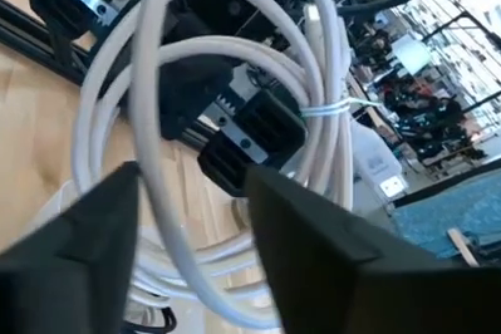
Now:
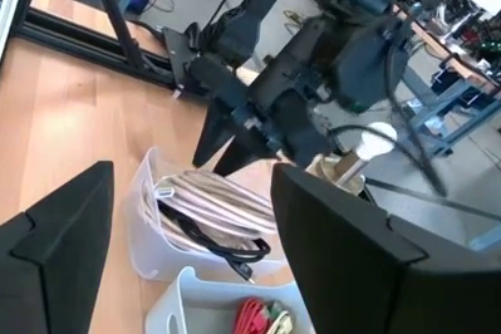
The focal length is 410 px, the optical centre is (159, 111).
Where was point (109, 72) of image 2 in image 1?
[32, 63]
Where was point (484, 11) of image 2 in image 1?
[402, 67]
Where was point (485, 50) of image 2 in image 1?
[398, 103]
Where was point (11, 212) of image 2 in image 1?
out of view
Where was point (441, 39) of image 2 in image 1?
[364, 86]
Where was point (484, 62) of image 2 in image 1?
[394, 114]
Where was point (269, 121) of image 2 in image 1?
moved
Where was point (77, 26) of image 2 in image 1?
[3, 3]
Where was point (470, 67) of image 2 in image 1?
[382, 117]
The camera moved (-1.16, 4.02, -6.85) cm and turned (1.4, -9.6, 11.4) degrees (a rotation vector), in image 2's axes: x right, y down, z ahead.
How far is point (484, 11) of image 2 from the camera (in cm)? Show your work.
Match in image 1: (402, 67)
Lens distortion: small
Without the rotation = (402, 67) rotated by (-1.4, 9.6, -11.4) degrees = (489, 12)
Disparity in x = 489 − 484 = 5 px, too small to triangulate
Estimated depth ≈ 309.4 cm
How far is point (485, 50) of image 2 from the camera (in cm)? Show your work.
Match in image 1: (398, 103)
Lens distortion: small
Without the rotation = (398, 103) rotated by (-1.4, 9.6, -11.4) degrees = (494, 52)
Disparity in x = 494 − 485 = 9 px, too small to triangulate
Estimated depth ≈ 316.2 cm
